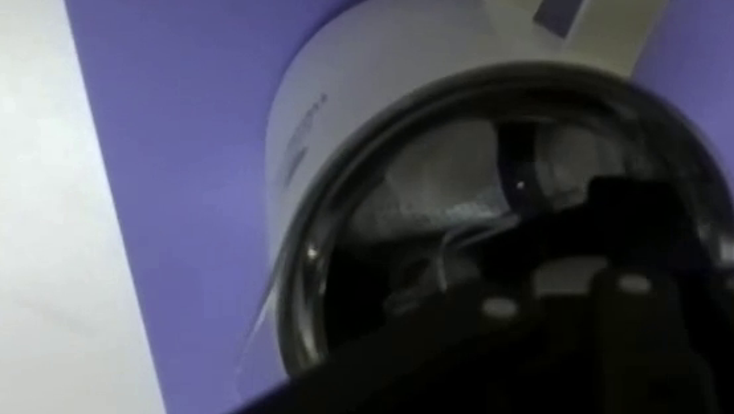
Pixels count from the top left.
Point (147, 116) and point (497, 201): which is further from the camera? Point (147, 116).
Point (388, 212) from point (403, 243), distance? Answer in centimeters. Roughly 0.9cm.
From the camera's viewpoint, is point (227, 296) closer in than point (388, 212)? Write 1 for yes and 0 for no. 0
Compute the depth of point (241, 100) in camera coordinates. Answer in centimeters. Roughly 25.4cm.
